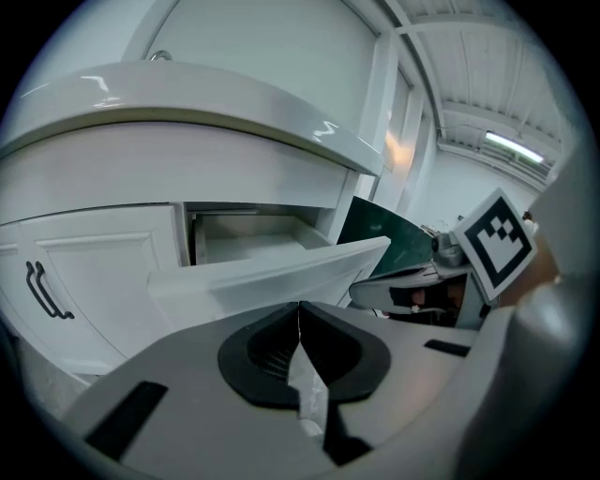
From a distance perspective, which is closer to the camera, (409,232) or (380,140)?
(409,232)

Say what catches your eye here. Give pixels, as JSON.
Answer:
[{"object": "black handle", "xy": [44, 292]}]

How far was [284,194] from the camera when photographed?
20.9 cm

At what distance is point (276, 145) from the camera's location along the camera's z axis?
165 mm

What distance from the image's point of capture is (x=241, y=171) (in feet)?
0.514

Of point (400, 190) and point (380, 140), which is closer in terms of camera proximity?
point (380, 140)

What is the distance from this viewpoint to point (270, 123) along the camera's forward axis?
0.384ft

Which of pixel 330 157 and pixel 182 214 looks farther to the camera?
pixel 330 157

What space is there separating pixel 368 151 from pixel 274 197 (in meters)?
0.187

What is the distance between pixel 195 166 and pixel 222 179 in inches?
1.36

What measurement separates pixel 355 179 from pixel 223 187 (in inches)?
10.33

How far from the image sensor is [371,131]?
883 millimetres

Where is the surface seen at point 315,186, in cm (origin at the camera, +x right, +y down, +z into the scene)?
(2.9, -9.0, 23.6)

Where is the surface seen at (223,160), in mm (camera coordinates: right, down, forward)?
(-86, -89, 139)

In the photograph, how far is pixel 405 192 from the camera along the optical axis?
6.395 feet

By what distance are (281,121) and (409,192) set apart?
8.619ft

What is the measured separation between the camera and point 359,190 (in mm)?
1075

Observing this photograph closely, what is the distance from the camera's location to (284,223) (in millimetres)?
359
